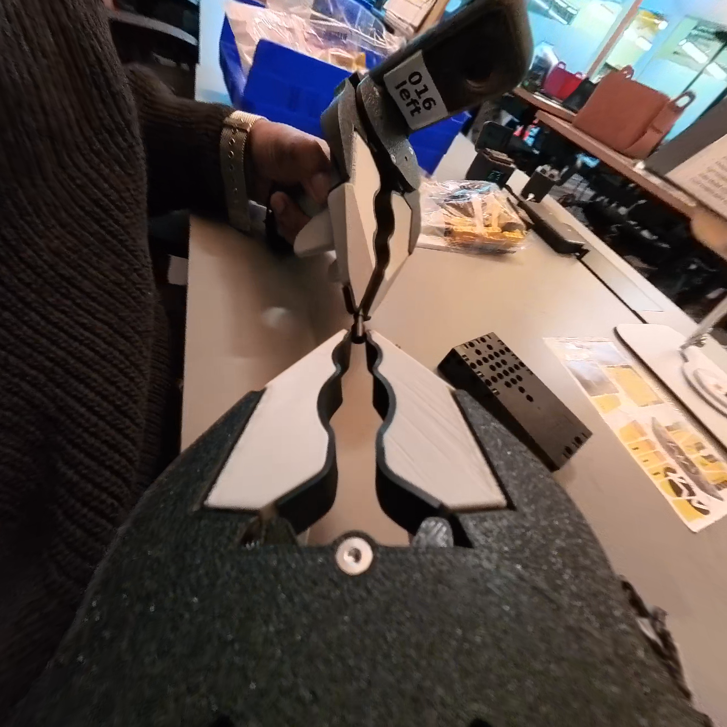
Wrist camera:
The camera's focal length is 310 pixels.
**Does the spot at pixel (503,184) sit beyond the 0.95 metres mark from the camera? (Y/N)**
N

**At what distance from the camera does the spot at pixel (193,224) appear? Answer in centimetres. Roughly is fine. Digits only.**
26

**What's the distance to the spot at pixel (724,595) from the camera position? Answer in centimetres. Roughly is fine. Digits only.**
20

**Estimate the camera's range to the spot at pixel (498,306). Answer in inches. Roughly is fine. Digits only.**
13

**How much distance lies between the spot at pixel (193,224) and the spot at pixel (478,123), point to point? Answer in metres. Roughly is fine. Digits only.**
3.72

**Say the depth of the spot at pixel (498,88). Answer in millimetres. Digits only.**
178

